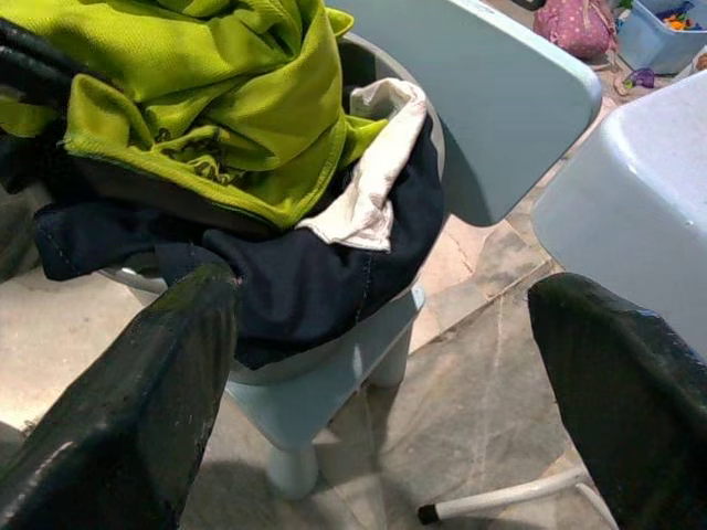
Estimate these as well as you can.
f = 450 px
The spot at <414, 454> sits 32 in from the camera.
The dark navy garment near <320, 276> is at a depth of 10 in.
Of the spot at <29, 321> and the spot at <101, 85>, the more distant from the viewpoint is the spot at <29, 321>.
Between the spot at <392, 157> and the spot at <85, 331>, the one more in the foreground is the spot at <392, 157>.
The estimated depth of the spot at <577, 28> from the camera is 57 in.
